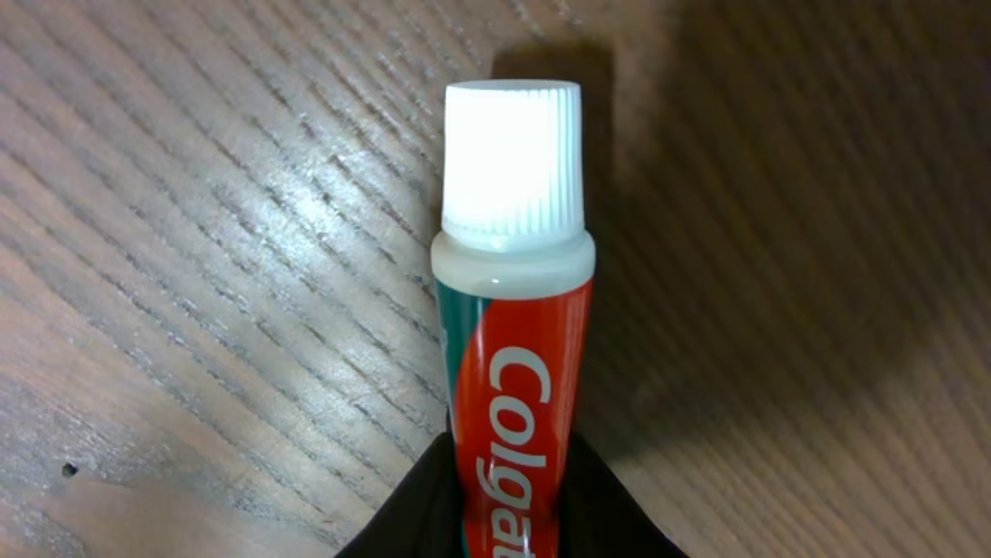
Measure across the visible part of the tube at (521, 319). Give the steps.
Actual size ≈ 1.9 cm
Opposite edges: (442, 319), (586, 319)
Size in pixels = 586 − 442 = 144 px
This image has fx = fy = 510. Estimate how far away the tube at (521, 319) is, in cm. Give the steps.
Distance = focal length × actual size / size in pixels = 510 × 1.9 / 144 = 6.7 cm
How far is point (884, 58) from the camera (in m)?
0.069
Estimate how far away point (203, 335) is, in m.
0.089
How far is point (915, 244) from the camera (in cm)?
8.0
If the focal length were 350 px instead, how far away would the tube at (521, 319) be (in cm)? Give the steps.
Distance = focal length × actual size / size in pixels = 350 × 1.9 / 144 = 4.6 cm
